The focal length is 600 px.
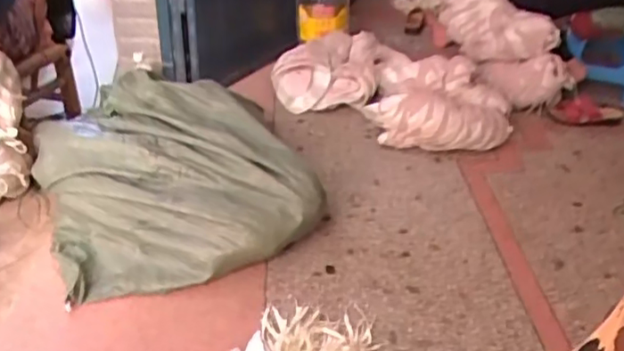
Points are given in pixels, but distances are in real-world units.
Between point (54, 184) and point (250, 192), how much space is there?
454mm

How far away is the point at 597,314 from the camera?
1303 mm

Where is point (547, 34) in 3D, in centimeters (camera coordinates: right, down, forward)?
(83.4, -50.0, 213.7)

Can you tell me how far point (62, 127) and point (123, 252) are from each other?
13.93 inches

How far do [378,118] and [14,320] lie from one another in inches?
46.70

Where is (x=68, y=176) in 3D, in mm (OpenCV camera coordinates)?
(-541, 3, 1340)

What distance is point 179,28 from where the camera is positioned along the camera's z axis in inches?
70.79

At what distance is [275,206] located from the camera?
4.235 feet

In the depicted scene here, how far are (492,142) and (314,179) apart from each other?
0.788 m

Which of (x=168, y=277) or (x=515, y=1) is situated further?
(x=515, y=1)

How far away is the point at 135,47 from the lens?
6.119ft

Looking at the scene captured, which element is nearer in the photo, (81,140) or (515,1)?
(81,140)

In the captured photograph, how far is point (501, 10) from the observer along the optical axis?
222.2 cm

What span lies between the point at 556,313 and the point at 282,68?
1325mm

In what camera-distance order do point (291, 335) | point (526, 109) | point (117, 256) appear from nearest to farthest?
1. point (291, 335)
2. point (117, 256)
3. point (526, 109)

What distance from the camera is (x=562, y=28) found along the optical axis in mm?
2172

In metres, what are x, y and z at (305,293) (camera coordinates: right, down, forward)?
(-0.014, 0.249, 1.272)

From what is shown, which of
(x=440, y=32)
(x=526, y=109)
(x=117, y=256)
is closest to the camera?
(x=117, y=256)

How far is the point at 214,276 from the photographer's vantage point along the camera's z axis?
1.263 metres

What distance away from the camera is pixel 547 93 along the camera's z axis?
209.3cm

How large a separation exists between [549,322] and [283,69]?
1.326 metres

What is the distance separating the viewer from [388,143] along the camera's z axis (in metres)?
1.859

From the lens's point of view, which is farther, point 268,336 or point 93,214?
point 93,214
